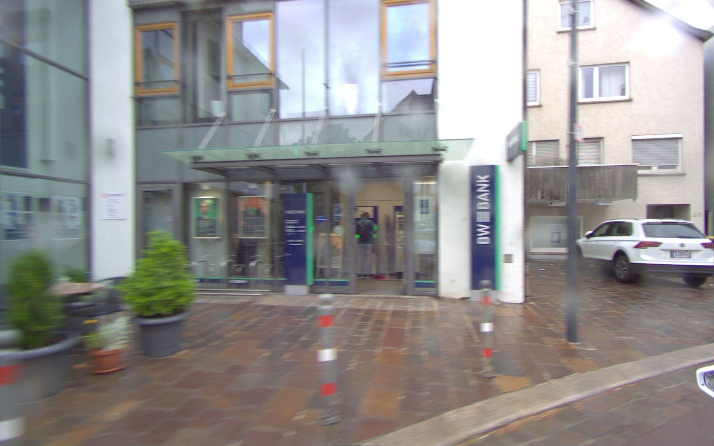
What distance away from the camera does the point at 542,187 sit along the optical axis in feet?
42.4

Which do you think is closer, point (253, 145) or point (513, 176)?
point (253, 145)

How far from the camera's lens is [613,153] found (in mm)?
14186

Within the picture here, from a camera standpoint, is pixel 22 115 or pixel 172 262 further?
pixel 22 115

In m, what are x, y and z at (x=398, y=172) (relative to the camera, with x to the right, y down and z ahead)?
(0.75, -1.01, 7.20)

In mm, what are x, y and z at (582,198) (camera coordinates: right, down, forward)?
(8783, -1023, 14406)

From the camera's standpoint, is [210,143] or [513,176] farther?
[210,143]

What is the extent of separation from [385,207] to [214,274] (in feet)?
16.3

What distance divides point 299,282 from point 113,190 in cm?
472

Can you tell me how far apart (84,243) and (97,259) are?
1.57ft

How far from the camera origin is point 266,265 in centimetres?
800

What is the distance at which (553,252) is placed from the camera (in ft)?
48.1

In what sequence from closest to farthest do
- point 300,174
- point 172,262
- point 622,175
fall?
point 172,262 → point 300,174 → point 622,175

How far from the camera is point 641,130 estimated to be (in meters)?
14.0

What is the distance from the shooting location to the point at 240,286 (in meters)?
7.38

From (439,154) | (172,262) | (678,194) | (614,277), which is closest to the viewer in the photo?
(172,262)

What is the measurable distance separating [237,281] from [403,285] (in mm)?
3524

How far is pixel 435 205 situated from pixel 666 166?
12494mm

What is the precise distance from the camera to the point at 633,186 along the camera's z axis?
40.7 feet

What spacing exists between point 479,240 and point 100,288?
8136mm

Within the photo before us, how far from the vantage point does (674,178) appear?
45.4 feet

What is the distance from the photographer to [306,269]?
23.8 feet

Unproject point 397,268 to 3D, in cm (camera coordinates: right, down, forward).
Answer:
(100, 108, 962)
